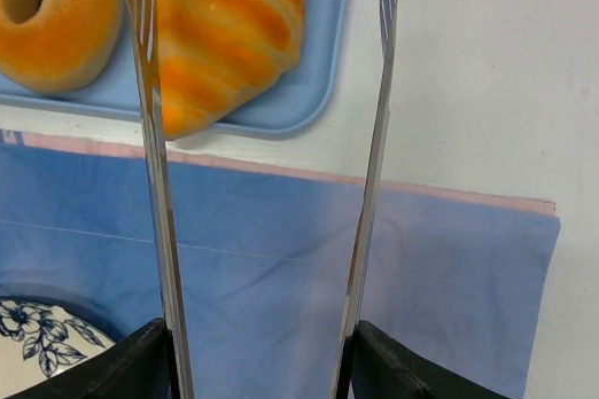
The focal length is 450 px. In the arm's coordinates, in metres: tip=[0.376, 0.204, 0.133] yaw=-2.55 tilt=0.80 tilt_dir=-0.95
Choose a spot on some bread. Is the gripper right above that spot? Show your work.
Bread: pixel (52, 40)
Spot straight below the gripper: (268, 287)
Offset right in the image: about -0.111 m
Offset up in the image: about 0.135 m
Image right, in the arm's axes = (cos(yaw), sin(yaw)) = (cos(-2.55), sin(-2.55)) = (-0.830, -0.558)
Image up, in the arm's axes = (-sin(yaw), cos(yaw)) = (0.558, -0.830)
Move = offset right * image right + offset up * image up = -0.111 * (-0.830, -0.558) + 0.135 * (0.558, -0.830) = (0.167, -0.050) m
Target = tip + move = (0.376, 0.204) + (0.167, -0.050) = (0.543, 0.154) m
Length of the move = sqrt(0.167^2 + (-0.050)^2) = 0.174 m
Lined up (within 0.02 m)? 0.174 >= 0.02, so no
